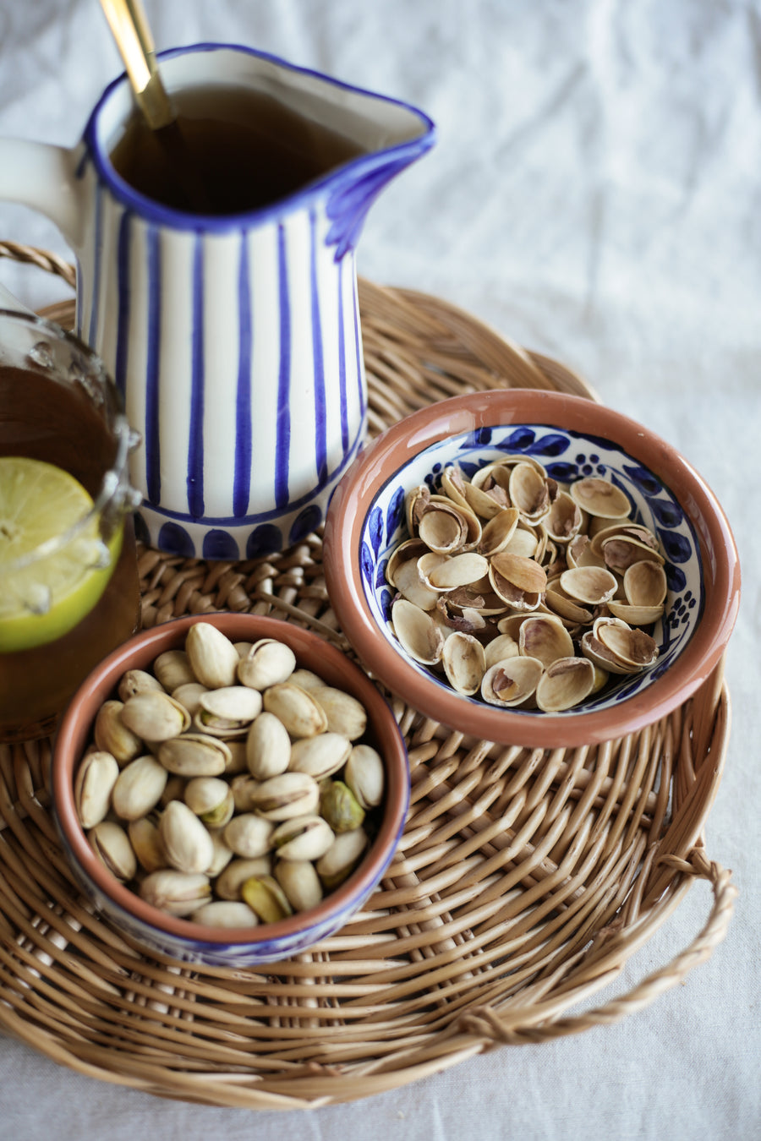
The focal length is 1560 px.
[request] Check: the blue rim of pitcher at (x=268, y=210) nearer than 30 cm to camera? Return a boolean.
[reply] false
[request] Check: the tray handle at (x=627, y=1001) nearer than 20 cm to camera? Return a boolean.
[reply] false
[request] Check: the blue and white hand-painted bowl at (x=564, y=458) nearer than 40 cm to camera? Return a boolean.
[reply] false
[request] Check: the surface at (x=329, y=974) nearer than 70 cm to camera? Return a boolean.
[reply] true
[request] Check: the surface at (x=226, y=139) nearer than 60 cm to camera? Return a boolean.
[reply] true
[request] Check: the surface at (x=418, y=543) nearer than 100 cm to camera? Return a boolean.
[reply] true
